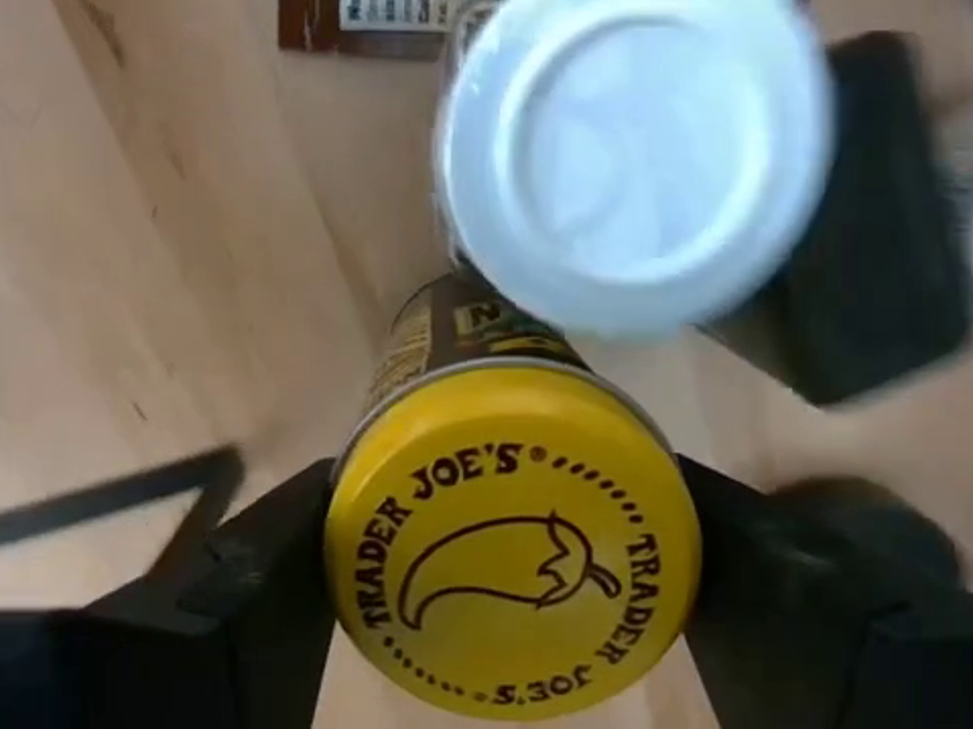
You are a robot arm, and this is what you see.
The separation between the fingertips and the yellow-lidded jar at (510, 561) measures 0.03 meters.
